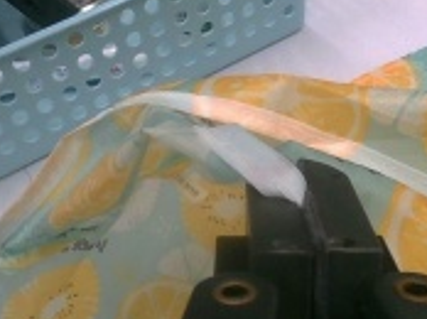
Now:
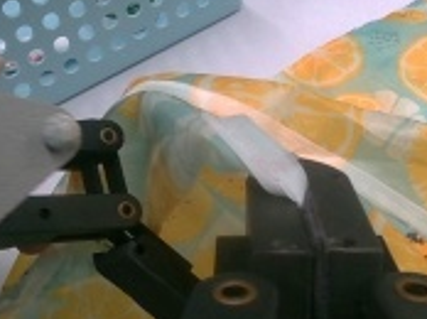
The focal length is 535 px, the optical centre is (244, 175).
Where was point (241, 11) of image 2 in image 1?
[303, 30]
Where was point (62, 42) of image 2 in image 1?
[141, 58]
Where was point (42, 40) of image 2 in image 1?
[124, 56]
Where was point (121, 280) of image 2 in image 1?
moved
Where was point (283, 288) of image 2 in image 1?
on the gripper
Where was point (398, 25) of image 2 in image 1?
out of view
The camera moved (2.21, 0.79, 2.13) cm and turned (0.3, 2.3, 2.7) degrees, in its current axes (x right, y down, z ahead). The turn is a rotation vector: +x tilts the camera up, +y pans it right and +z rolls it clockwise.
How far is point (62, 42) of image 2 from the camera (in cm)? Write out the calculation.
Same point in image 1: (141, 58)
Lens distortion: small
With the camera's turn undone = (141, 58) rotated by (-0.3, -2.3, -2.7) degrees = (113, 65)
Parallax in x = 113 − 62 = 51 px
Pixels from centre = 113 − 244 = -131 px
Depth = (focal length × move right − pixels from centre × move ahead) / parallax = (535 × 2.21 − (-131) × 2.13) / 51 = (1182.35 − (-279.03)) / 51 = 1461.38 / 51 = 28.7 cm
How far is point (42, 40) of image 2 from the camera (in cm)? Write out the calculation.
Same point in image 1: (124, 56)
Lens distortion: small
With the camera's turn undone = (124, 56) rotated by (-0.3, -2.3, -2.7) degrees = (96, 64)
Parallax in x = 96 − 42 = 54 px
Pixels from centre = 96 − 244 = -148 px
Depth = (focal length × move right − pixels from centre × move ahead) / parallax = (535 × 2.21 − (-148) × 2.13) / 54 = (1182.35 − (-315.24)) / 54 = 1497.59 / 54 = 27.7 cm
